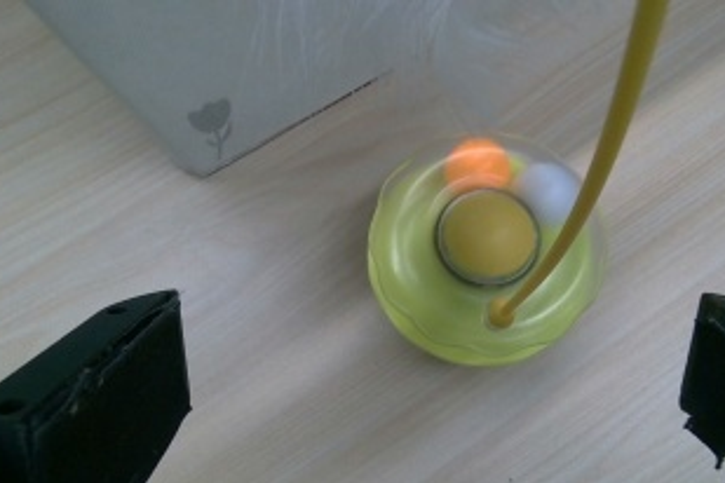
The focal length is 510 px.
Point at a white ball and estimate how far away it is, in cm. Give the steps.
Position in the image: (547, 181)
Opposite edges: (547, 162), (547, 223)
Apparent size = 223 - 162 = 61 px
Physical size ≈ 2.3 cm
Depth = focal length × physical size / apparent size = 510 × 2.3 / 61 = 19.2 cm
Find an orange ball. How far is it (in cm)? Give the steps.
Position in the image: (479, 160)
Opposite edges: (444, 165), (510, 165)
Apparent size = 510 - 444 = 66 px
Physical size ≈ 2.4 cm
Depth = focal length × physical size / apparent size = 510 × 2.4 / 66 = 18.5 cm
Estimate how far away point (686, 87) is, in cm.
25.2
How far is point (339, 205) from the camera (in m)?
0.244
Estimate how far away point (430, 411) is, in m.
0.221
